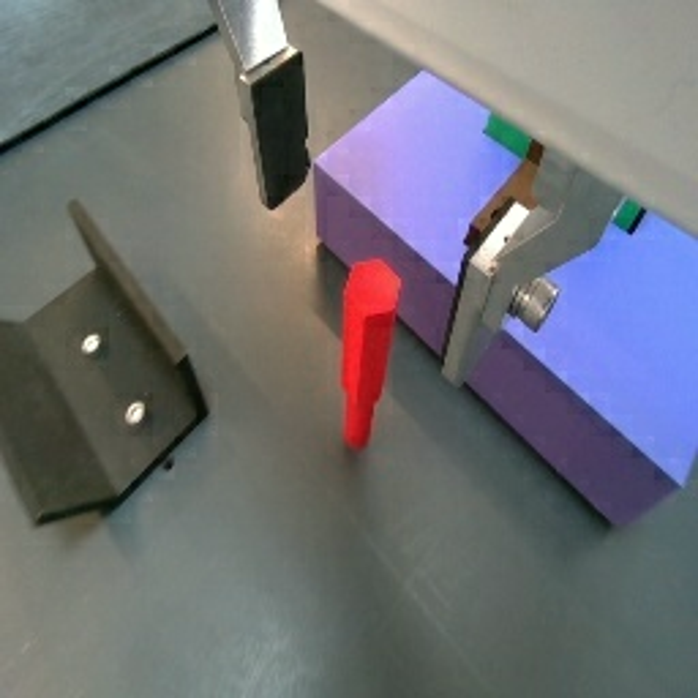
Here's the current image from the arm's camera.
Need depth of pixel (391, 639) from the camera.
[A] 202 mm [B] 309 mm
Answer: [A] 202 mm
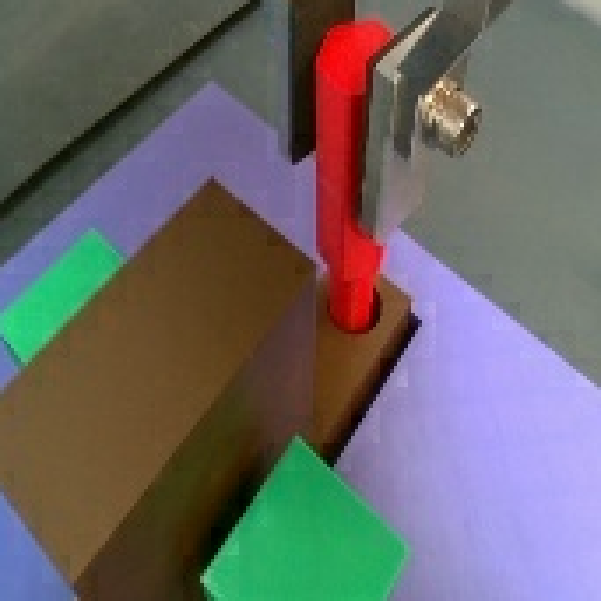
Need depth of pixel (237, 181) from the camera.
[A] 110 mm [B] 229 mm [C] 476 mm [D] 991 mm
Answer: [B] 229 mm
